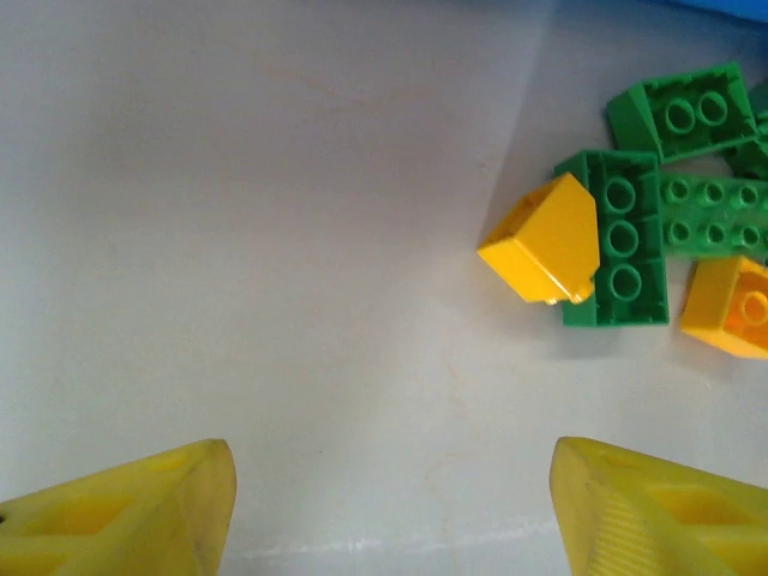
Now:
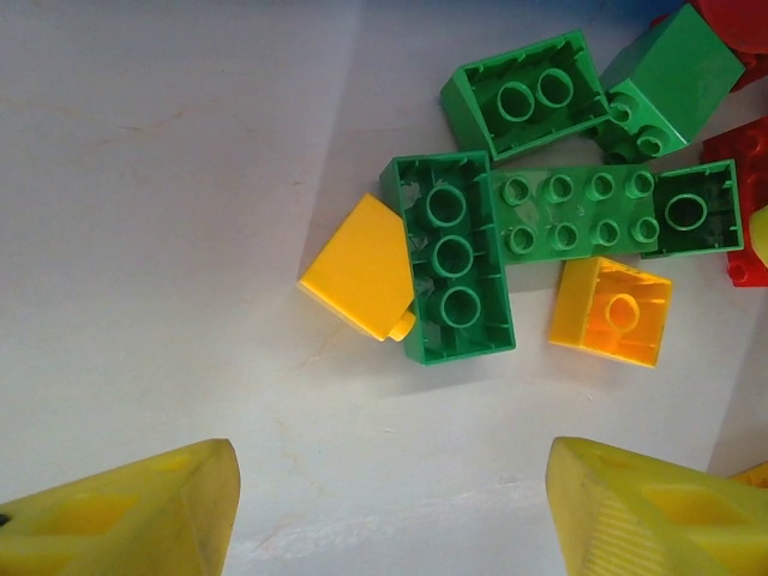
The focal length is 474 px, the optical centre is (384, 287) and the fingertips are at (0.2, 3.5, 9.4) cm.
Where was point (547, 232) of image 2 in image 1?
[697, 229]
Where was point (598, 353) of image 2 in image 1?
[728, 342]
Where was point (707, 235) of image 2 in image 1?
out of view
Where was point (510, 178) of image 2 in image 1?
[673, 179]
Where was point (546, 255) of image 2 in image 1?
[696, 248]
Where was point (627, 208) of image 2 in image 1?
[763, 218]
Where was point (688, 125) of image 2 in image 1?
out of view
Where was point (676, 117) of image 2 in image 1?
out of view
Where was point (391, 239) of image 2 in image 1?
[586, 214]
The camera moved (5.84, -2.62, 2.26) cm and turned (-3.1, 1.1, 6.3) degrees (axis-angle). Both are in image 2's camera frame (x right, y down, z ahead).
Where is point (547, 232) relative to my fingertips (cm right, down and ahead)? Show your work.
Match in image 1: (697, 229)
Lens distortion: small
With the camera's turn undone = (697, 229) rotated by (3.1, -1.1, -6.3) degrees = (678, 170)
Parallax in x = 678 - 547 = 131 px
Pixels from centre = 678 - 384 = 294 px
Depth = (focal length * move right - pixels from centre * move ahead) / parallax = (474 * 5.84 - 294 * 2.26) / 131 = (2768.16 - 664.44) / 131 = 2103.72 / 131 = 16.1 cm
Right of the camera = (x - centre x) * depth / focal length = (547 - 384) * 16.1 / 474 = 5.5 cm
Down from the camera = (y - centre y) * depth / focal length = (232 - 287) * 16.1 / 474 = -1.9 cm
Offset = (right, down, depth) - fingertips = (5.5, -1.9, 16.1) - (0.2, 3.5, 9.4) = (5.3, -5.4, 6.7) cm
Between the fingers? no
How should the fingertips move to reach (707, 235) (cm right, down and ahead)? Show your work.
Match in image 1: out of view, so can't triangulate
Depth ≈ 17.0 cm
Right of the camera = (x - centre x) * depth / focal length = (707 - 384) * 17.0 / 474 = 11.6 cm
Down from the camera = (y - centre y) * depth / focal length = (235 - 287) * 17.0 / 474 = -1.9 cm
Offset = (right, down, depth) - fingertips = (11.6, -1.9, 17.0) - (0.2, 3.5, 9.4) = (11.4, -5.4, 7.6) cm
Between the fingers? no
